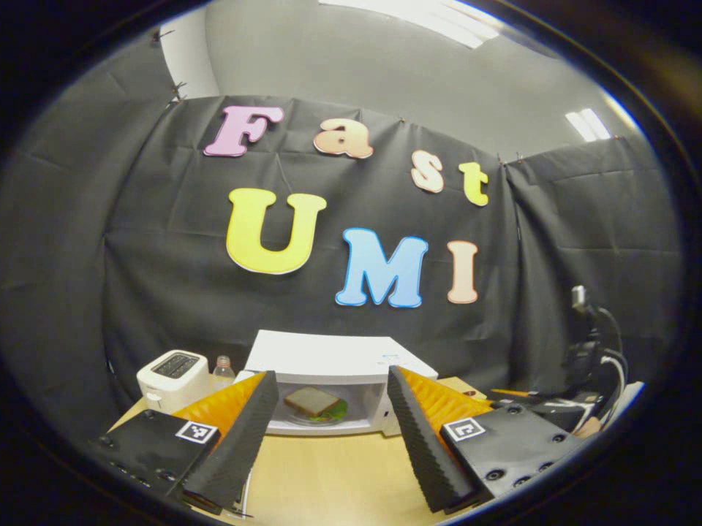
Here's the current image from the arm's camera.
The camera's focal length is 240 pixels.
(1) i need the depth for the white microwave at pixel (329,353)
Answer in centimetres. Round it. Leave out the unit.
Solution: 53
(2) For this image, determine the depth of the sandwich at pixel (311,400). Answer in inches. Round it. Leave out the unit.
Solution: 22
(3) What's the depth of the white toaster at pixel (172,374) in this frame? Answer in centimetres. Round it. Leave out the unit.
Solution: 37
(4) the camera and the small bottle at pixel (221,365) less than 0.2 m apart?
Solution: no
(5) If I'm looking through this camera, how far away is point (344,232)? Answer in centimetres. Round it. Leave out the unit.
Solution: 85
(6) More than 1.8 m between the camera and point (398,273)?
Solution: no
